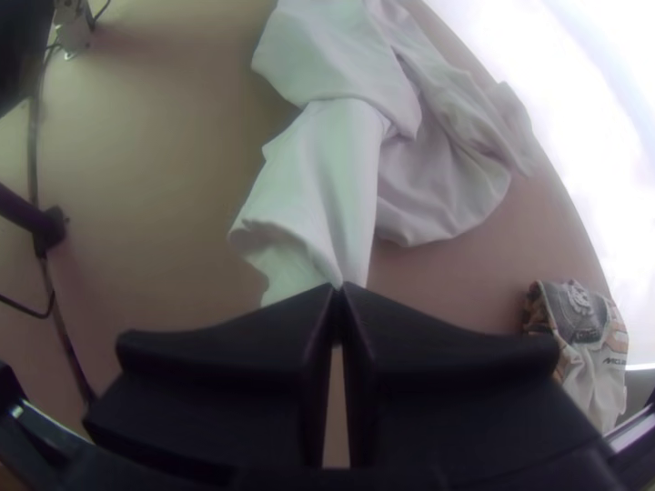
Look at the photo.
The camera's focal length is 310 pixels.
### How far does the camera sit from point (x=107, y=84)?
12.3 in

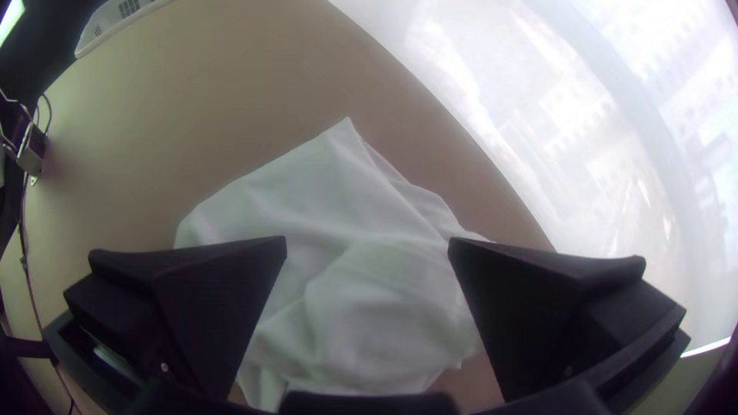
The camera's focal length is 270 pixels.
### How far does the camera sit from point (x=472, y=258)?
3.3 in

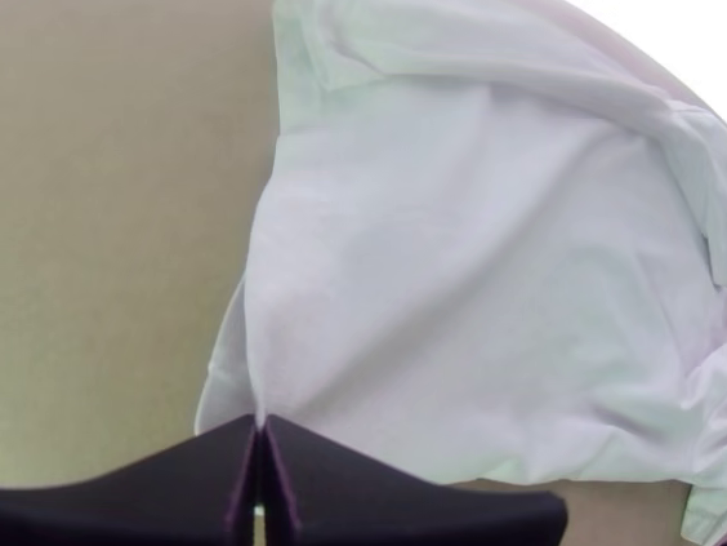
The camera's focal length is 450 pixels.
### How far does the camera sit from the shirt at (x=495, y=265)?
9.6 in

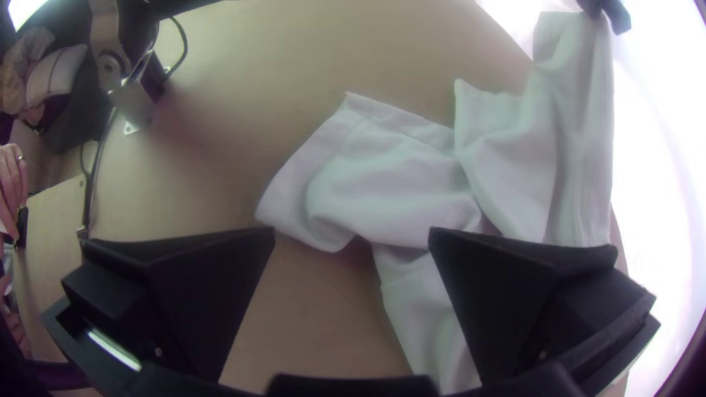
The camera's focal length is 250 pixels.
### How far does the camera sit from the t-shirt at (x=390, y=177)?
8.1 in

